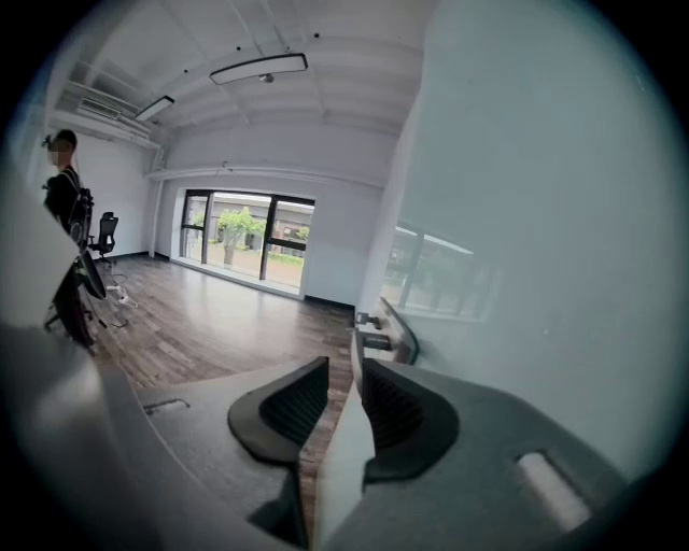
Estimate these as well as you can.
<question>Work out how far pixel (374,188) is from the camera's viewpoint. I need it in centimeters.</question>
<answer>Approximately 244.1 centimeters.</answer>
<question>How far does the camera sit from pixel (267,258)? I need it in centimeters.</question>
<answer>Approximately 301.9 centimeters.</answer>
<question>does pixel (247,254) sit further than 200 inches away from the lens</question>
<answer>No.</answer>
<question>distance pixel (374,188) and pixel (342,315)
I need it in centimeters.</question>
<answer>Approximately 211.4 centimeters.</answer>
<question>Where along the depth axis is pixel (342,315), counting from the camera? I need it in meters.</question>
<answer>Approximately 2.542 meters.</answer>
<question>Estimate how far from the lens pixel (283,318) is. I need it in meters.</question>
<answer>Approximately 2.104 meters.</answer>
